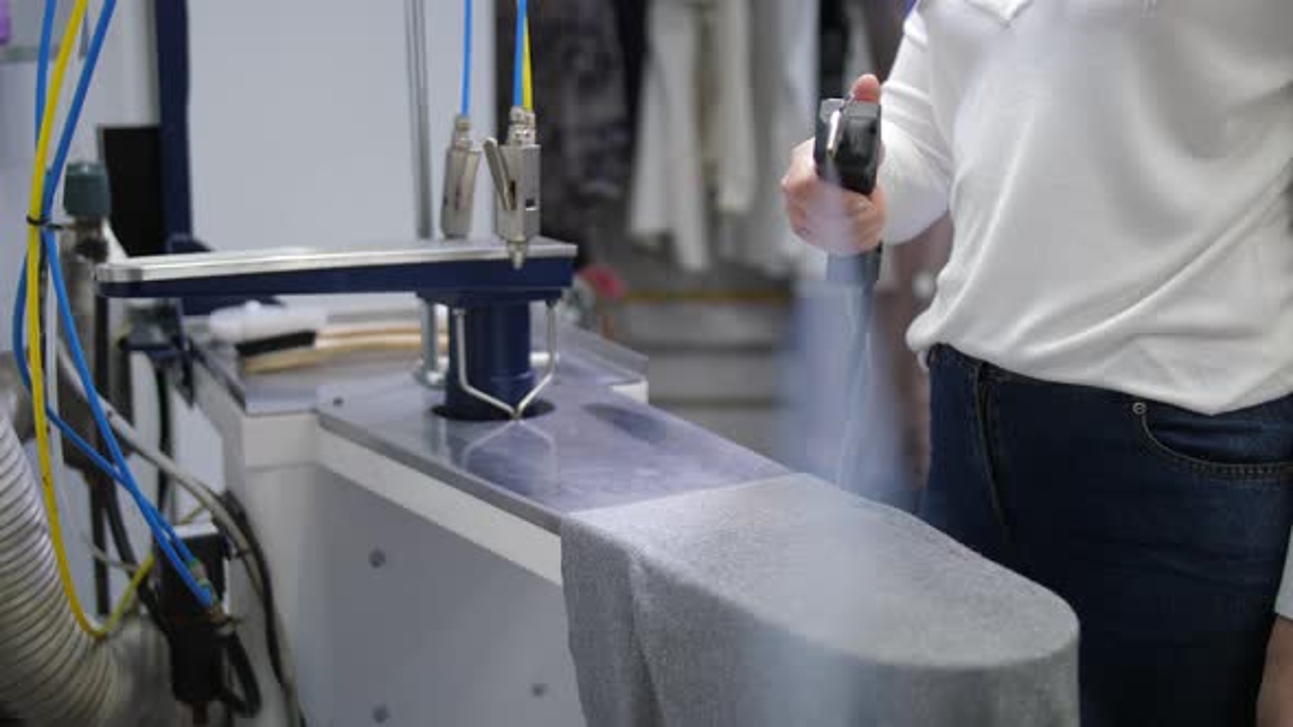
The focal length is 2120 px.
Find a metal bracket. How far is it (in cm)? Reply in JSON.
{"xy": [491, 399], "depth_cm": 205.6}
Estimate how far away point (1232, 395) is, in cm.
169.0
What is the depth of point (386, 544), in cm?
218.5
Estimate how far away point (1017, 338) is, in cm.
177.4
